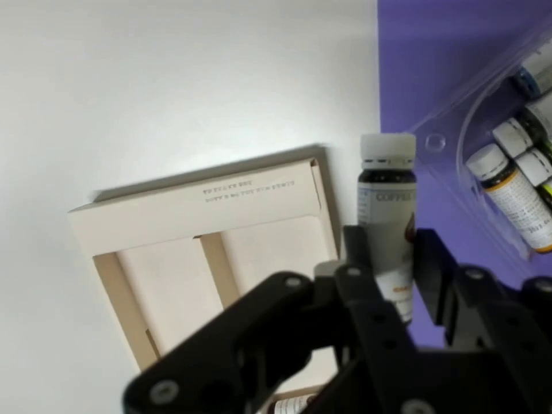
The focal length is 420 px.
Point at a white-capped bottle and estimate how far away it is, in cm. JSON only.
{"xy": [386, 210], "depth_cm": 16.4}
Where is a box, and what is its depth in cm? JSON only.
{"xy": [192, 211], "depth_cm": 28.6}
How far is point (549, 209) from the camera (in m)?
0.268
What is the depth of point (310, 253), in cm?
31.6
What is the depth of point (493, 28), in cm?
25.5
